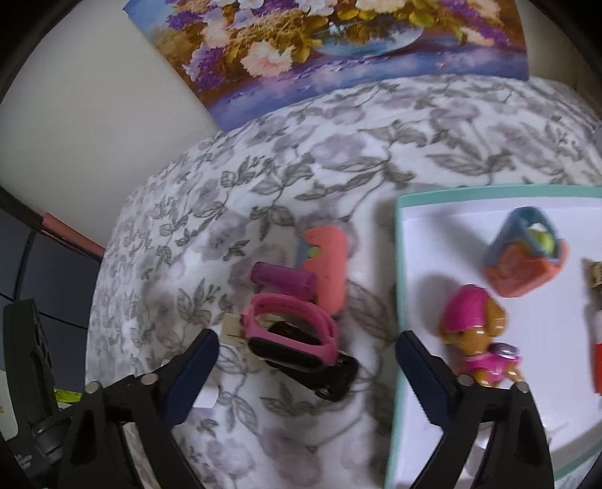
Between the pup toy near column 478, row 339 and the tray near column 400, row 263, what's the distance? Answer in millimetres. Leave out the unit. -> 67
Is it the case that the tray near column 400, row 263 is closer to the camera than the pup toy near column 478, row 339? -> No
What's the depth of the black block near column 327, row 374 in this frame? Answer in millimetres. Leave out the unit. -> 134
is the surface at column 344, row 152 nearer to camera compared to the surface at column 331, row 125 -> Yes
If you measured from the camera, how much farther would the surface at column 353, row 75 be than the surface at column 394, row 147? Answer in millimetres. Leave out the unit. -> 55
